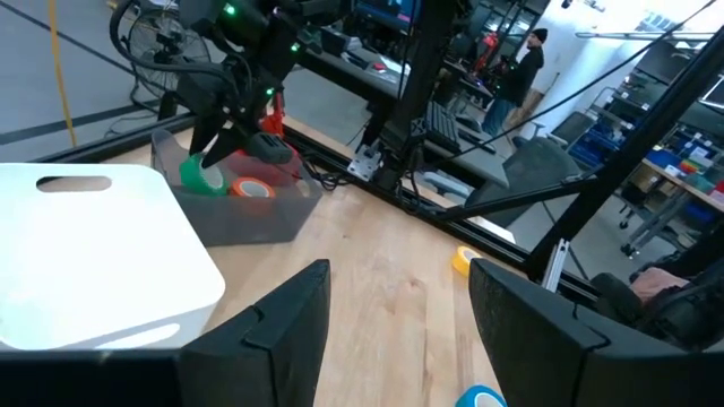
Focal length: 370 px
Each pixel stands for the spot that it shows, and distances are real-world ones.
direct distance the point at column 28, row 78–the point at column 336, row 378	277.7 cm.
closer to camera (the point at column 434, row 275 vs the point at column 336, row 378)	The point at column 336, row 378.
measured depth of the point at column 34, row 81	213.5 cm.
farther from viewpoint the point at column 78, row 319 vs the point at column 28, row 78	The point at column 28, row 78.
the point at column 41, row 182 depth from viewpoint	33.8 cm.
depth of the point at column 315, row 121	321.2 cm.
